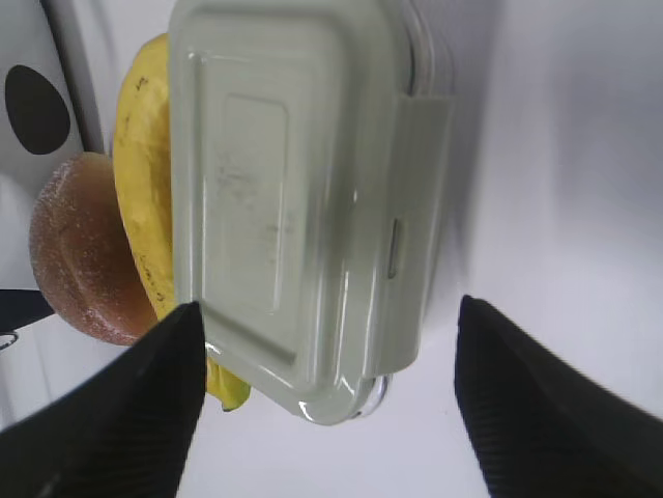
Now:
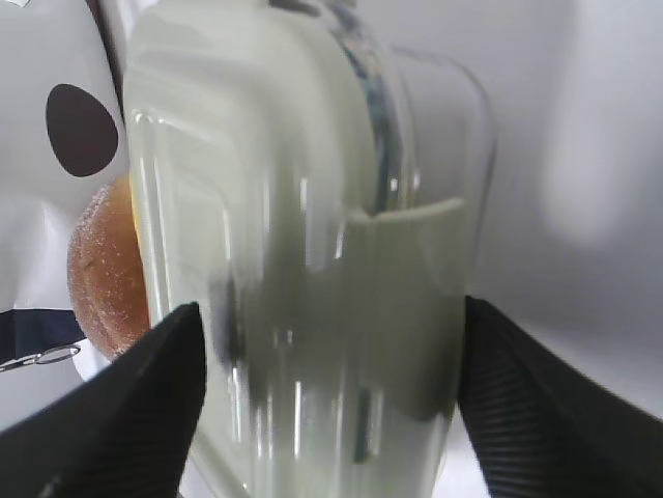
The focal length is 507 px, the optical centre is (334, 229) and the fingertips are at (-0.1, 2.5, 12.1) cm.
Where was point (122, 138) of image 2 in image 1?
[73, 122]
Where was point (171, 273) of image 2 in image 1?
[209, 188]
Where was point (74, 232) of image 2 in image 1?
[37, 204]
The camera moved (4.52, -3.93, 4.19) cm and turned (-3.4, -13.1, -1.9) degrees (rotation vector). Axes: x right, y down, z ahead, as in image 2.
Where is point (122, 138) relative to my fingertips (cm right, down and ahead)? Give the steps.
In image 1: (73, 122)
Lens distortion: small
Corrected for the turn = (73, 122) rotated by (3.4, 13.1, 1.9) degrees = (208, 94)
Shift in x = 208 - 122 = 86 px
Pixels from centre = 208 - 334 = -126 px
Depth = (focal length * move right - pixels from centre * move ahead) / shift = (507 * 4.52 - (-126) * 4.19) / 86 = (2291.64 - (-527.94)) / 86 = 2819.58 / 86 = 32.8 cm
Right of the camera: about -13.5 cm
Down from the camera: about -5.9 cm
Offset = (right, down, depth) - fingertips = (-13.5, -5.9, 32.8) - (-0.1, 2.5, 12.1) = (-13.4, -8.4, 20.7) cm
Would the fingertips close on that exact spot? no
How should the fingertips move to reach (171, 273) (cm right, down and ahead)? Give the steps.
In image 1: (209, 188)
Lens distortion: small
Corrected for the turn = (209, 188) rotated by (3.4, 13.1, 1.9) degrees = (329, 157)
Shift in x = 329 - 171 = 158 px
Pixels from centre = 329 - 334 = -5 px
Depth = (focal length * move right - pixels from centre * move ahead) / shift = (507 * 4.52 - (-5) * 4.19) / 158 = (2291.64 - (-20.95)) / 158 = 2312.59 / 158 = 14.6 cm
Right of the camera = (x - centre x) * depth / focal length = (171 - 334) * 14.6 / 507 = -4.7 cm
Down from the camera = (y - centre y) * depth / focal length = (273 - 229) * 14.6 / 507 = 1.3 cm
Offset = (right, down, depth) - fingertips = (-4.7, 1.3, 14.6) - (-0.1, 2.5, 12.1) = (-4.6, -1.2, 2.5) cm
Would the fingertips close on that exact spot? no
